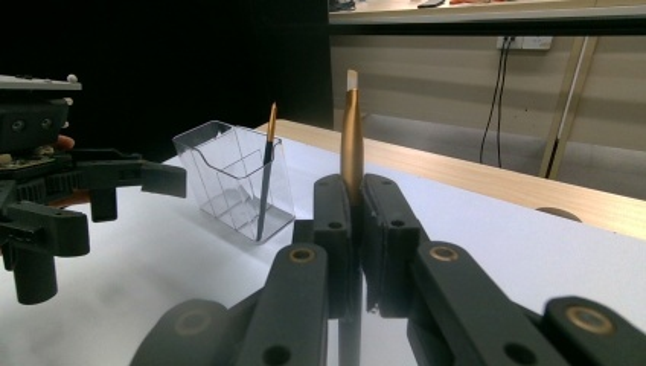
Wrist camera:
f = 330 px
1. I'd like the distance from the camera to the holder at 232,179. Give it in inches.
Close to 12.5 inches.
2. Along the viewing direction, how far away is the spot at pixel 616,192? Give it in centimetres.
Maybe 133.1 centimetres.
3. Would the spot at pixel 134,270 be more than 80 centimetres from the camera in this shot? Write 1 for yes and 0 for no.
0
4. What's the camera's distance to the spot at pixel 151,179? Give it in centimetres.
26.1 centimetres, roughly.
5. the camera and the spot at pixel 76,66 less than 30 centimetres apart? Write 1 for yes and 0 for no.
0
